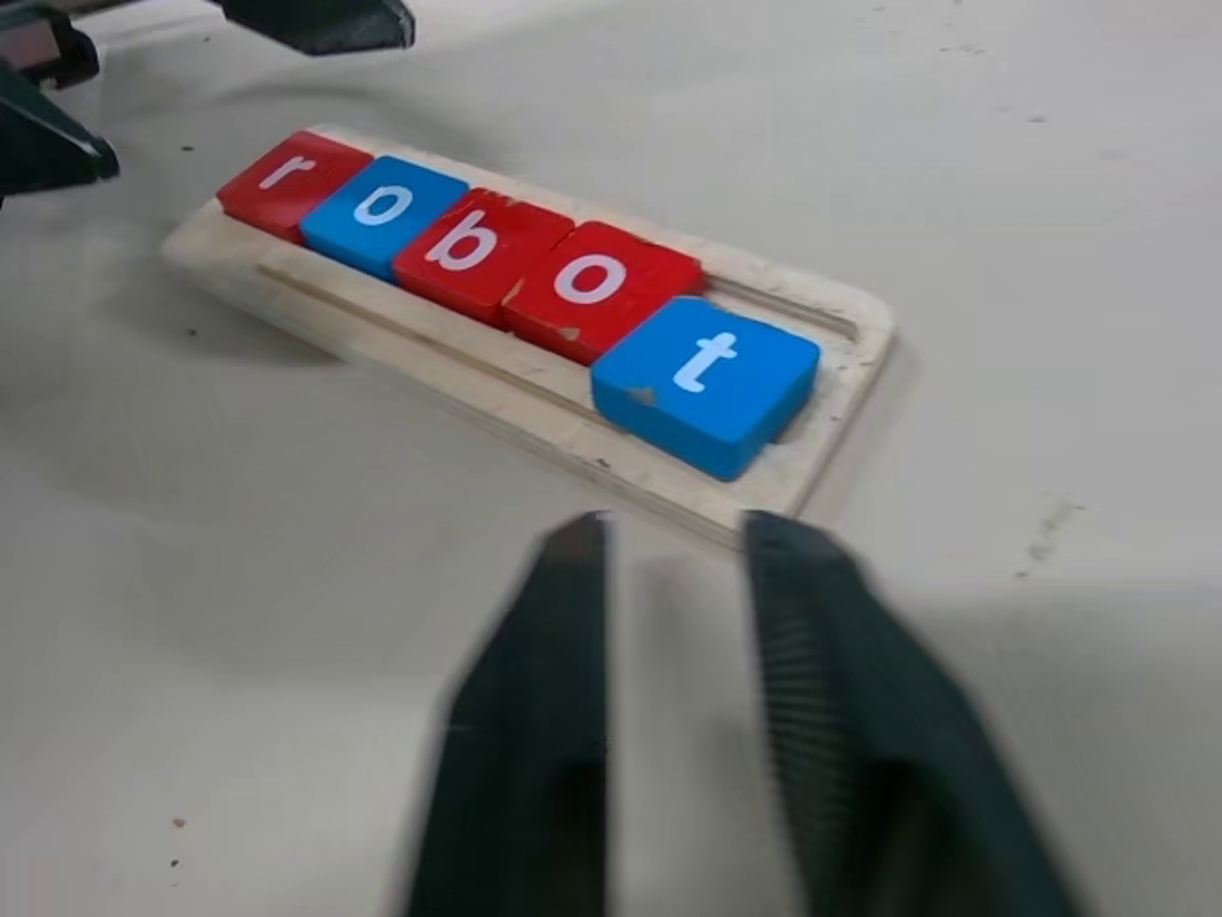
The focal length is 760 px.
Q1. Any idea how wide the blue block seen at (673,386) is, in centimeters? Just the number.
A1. 3.1

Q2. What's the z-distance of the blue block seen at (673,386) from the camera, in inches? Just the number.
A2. 5.0

